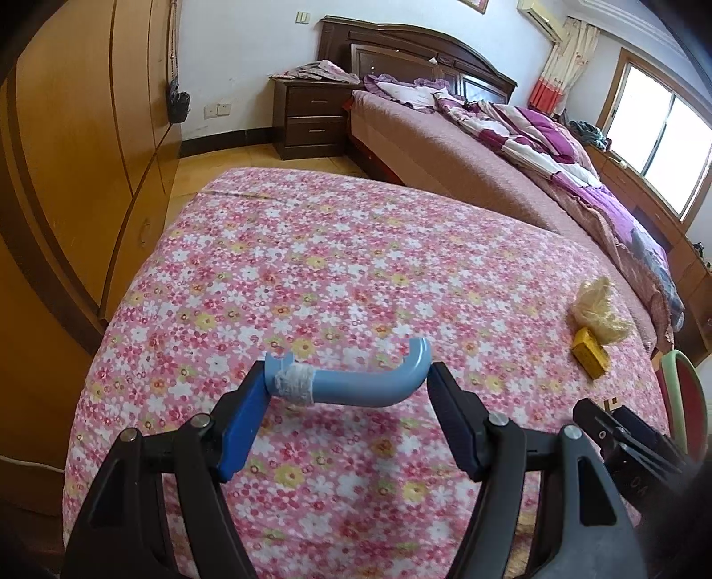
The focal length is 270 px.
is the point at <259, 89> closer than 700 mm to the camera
No
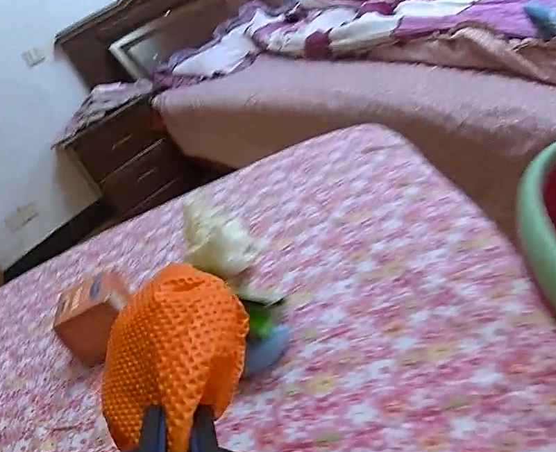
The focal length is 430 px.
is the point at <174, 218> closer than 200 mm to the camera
No
